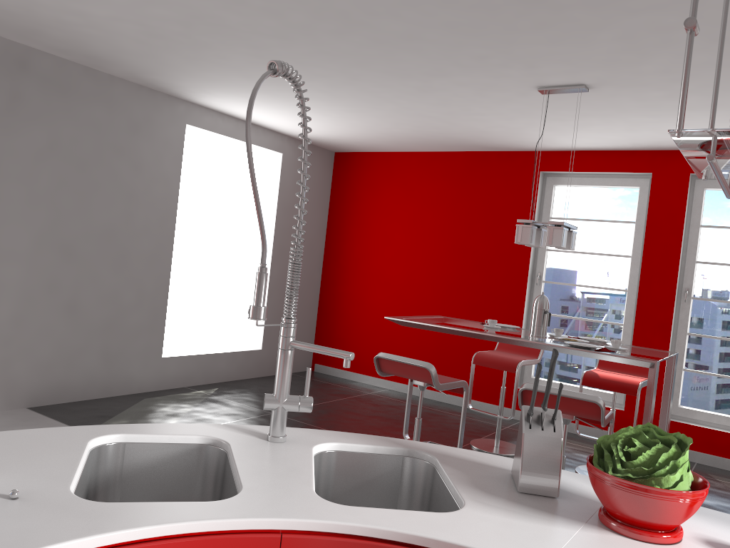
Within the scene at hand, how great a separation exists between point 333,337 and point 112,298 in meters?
2.81

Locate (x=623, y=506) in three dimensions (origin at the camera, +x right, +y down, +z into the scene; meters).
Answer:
(0.50, 0.45, 1.21)

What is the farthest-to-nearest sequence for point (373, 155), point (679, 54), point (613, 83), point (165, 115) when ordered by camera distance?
point (373, 155) > point (165, 115) > point (613, 83) > point (679, 54)

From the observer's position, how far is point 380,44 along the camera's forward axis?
11.9 feet

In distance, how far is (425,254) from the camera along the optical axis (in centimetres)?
674

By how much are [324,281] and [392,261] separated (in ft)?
3.17

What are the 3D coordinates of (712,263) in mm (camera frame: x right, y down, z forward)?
(2941, -87, 5349)

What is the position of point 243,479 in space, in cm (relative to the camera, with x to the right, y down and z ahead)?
(-25, 42, 130)

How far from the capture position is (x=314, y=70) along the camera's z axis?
14.1ft

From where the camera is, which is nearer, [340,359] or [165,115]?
[165,115]

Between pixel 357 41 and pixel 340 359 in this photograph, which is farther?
pixel 340 359

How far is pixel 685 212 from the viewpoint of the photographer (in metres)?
5.37

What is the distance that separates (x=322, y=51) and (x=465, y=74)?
36.0 inches

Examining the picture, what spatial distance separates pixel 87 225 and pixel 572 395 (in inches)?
151

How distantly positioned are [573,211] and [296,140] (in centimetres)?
299

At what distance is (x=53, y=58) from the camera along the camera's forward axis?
4598mm

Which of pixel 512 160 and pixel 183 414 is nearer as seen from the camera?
pixel 183 414

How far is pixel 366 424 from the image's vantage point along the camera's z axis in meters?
5.29

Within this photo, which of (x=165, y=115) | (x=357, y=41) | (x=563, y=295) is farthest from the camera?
(x=563, y=295)

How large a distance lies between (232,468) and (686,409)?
16.6 feet

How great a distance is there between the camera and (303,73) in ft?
14.4

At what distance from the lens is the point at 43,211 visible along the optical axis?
4.65 meters

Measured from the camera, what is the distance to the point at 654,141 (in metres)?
5.22
